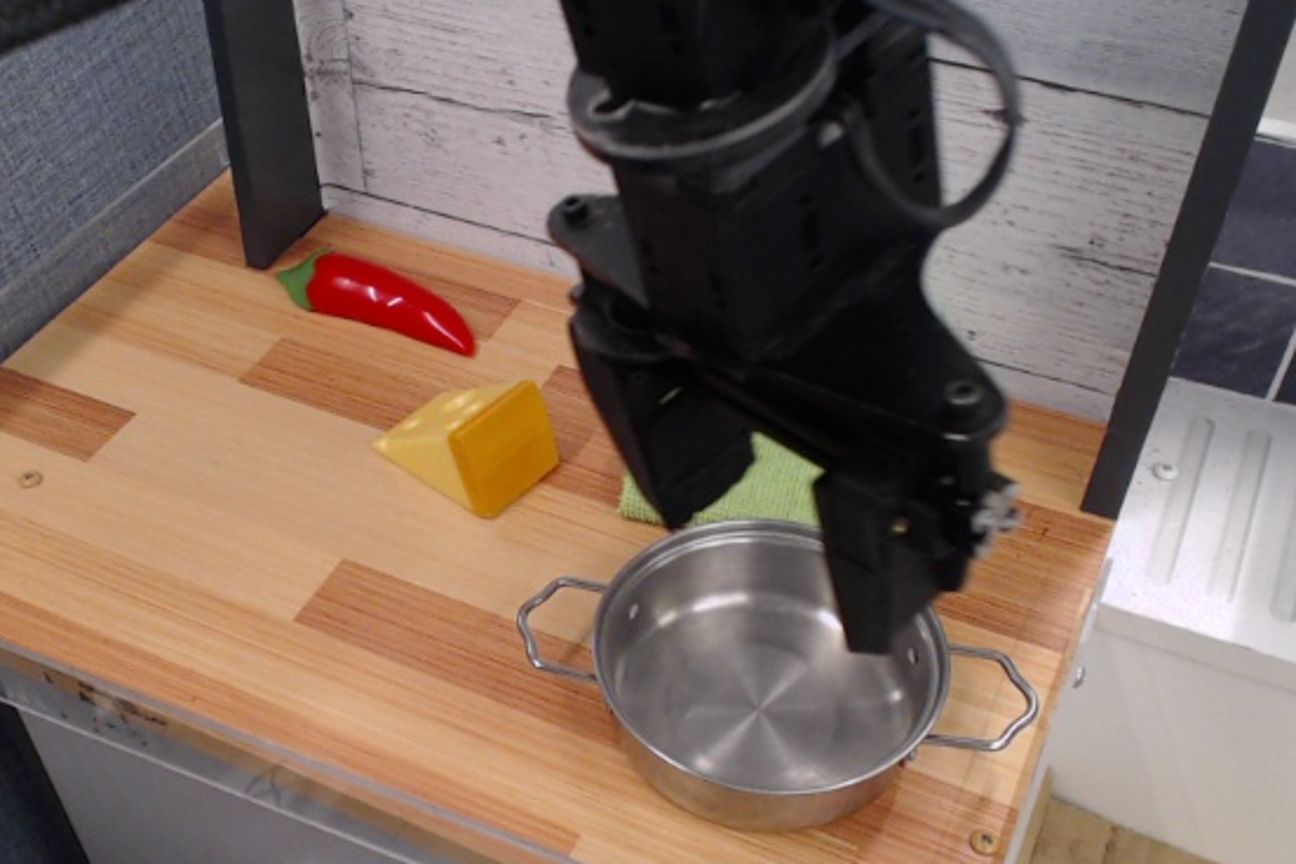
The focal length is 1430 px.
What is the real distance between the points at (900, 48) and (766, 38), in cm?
3.0
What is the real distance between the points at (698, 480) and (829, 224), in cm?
8.6
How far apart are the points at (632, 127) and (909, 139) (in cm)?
5.1
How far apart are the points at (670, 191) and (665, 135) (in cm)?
1.6
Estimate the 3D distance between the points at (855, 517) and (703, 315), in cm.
4.1
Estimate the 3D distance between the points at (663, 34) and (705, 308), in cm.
5.0
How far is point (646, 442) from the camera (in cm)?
28.3
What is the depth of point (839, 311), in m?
0.23
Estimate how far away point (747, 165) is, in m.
0.21
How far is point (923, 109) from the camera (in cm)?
22.5
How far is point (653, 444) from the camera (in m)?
0.28
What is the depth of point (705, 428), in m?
0.29
